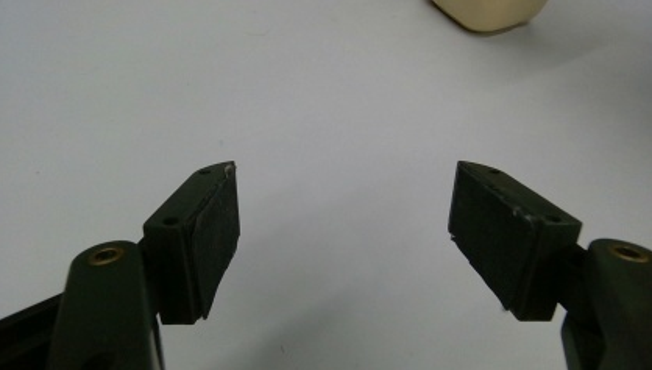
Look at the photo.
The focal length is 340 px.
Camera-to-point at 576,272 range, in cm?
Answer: 6.9
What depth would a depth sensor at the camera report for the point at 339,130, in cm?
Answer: 20.4
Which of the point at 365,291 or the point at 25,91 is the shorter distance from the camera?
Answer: point at 365,291
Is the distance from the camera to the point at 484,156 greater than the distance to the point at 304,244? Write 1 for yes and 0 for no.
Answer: 1
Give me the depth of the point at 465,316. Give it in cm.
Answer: 14.8
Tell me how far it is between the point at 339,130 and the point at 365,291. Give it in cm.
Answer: 9.7
